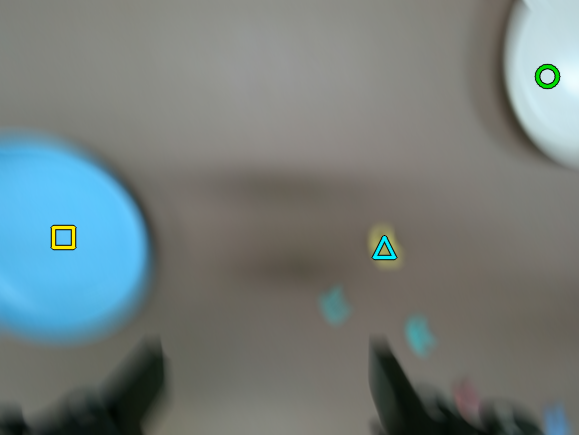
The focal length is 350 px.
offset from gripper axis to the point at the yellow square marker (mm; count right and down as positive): -222, -29
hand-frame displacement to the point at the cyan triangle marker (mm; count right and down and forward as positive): 110, -15, 217
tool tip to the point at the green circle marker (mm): 357
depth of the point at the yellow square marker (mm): 352
